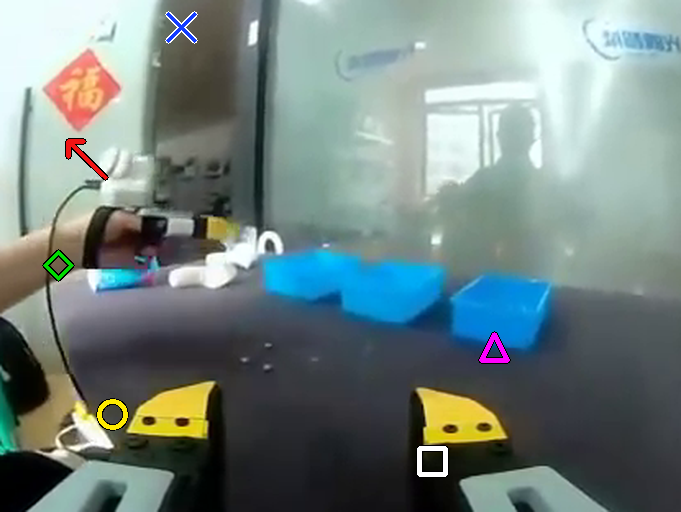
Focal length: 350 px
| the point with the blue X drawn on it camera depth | 1369 mm |
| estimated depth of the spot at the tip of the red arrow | 1263 mm |
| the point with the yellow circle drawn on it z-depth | 232 mm |
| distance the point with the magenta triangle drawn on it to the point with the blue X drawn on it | 1907 mm |
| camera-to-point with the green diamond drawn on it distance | 306 mm |
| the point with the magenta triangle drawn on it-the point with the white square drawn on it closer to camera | The point with the white square drawn on it |
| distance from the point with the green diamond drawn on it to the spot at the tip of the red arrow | 1509 mm |
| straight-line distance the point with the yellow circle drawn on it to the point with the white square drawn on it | 285 mm |
